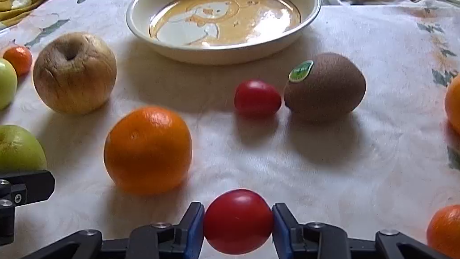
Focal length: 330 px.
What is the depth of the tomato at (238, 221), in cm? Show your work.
Real size: about 2.7 cm
Endpoints: (238, 189), (238, 254)
Size in pixels = 254 - 189 = 65 px
Distance from the camera = focal length * real size / size in pixels = 330 * 2.7 / 65 = 13.7 cm
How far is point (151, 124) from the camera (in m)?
0.191
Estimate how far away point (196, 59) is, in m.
0.270
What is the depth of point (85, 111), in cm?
24.8
